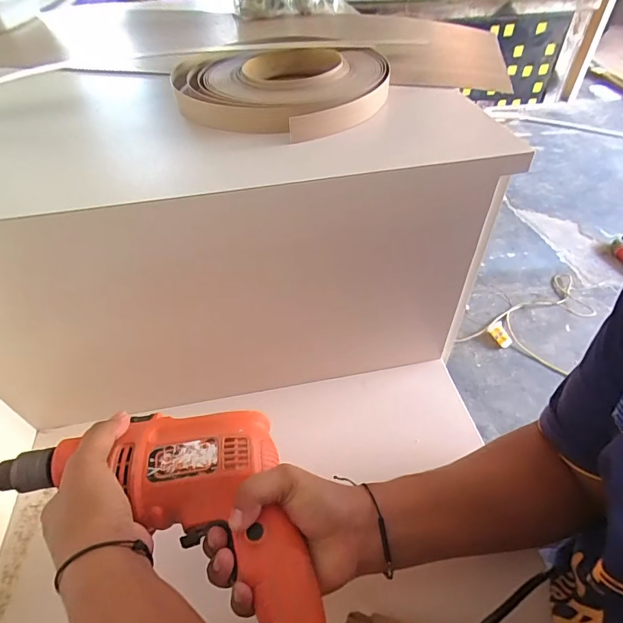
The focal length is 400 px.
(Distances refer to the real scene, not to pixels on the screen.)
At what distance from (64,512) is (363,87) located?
0.414 meters

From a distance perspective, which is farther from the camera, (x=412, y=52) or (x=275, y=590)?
(x=412, y=52)

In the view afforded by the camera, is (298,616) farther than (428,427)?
No

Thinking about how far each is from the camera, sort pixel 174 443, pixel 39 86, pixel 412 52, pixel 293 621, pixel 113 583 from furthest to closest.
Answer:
pixel 412 52 → pixel 39 86 → pixel 174 443 → pixel 293 621 → pixel 113 583

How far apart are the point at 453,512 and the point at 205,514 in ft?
0.636

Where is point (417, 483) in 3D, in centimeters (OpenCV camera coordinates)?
(8.9, 14.4, 33.7)

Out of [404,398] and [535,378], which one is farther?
[535,378]

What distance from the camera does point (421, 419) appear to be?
471mm

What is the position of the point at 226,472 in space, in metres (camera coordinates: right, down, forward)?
(-0.065, 0.124, 0.309)

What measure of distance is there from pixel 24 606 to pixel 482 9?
2.975 meters

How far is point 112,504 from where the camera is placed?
277 millimetres

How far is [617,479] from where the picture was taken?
8.85 inches

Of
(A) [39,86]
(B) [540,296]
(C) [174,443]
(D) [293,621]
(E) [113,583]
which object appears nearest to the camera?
(E) [113,583]

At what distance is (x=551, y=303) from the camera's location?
5.502ft

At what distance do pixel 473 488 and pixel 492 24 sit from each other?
278.7 cm

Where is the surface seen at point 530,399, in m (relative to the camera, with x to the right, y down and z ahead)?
(0.761, 0.305, 1.394)

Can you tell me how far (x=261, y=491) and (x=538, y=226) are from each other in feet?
7.149

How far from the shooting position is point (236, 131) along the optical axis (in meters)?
0.374

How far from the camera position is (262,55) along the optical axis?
17.60 inches

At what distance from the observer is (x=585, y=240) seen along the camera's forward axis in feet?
6.414

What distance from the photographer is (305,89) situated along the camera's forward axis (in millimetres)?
375

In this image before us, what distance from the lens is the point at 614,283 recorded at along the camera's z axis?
5.487 feet

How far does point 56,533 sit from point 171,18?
2.902 ft
